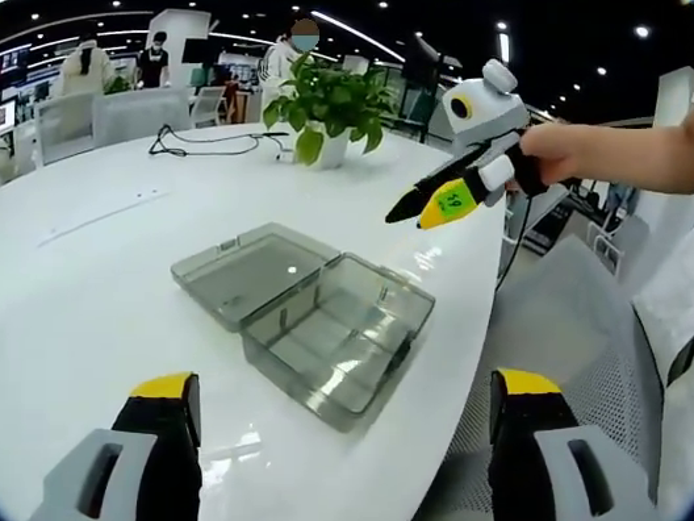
Q: What distance is the surface at column 387, row 201 from the camera at?
[1] 7.2 centimeters
[2] 14.7 centimeters
[3] 61.1 centimeters
[4] 29.9 centimeters
A: [3]
Q: Which is closer: the surface at column 316, row 82, the surface at column 293, row 291?
[1] the surface at column 293, row 291
[2] the surface at column 316, row 82
A: [1]
Q: Give the depth of the surface at column 408, row 376 relative to the camera.
[1] 3.3 centimeters
[2] 12.6 centimeters
[3] 6.5 centimeters
[4] 24.6 centimeters
A: [4]
Q: What's the camera's distance to the surface at column 530, row 190?
[1] 37.8 centimeters
[2] 24.4 centimeters
[3] 10.2 centimeters
[4] 15.8 centimeters
A: [2]
Q: How far back from the lens is the surface at column 343, row 116?
[1] 35.6 centimeters
[2] 110.3 centimeters
[3] 194.2 centimeters
[4] 62.6 centimeters
A: [4]
Q: Let me know the depth of the surface at column 137, row 376.
[1] 17.2 centimeters
[2] 9.4 centimeters
[3] 31.5 centimeters
A: [1]
